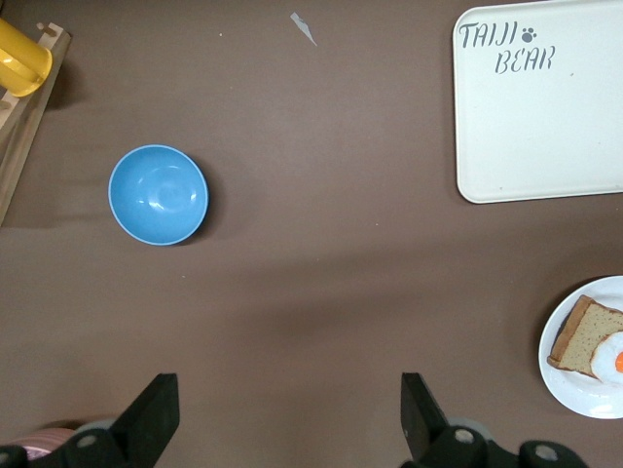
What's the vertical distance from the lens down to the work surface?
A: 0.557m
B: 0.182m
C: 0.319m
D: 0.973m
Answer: A
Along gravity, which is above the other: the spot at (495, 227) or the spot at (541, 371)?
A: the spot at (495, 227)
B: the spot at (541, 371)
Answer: B
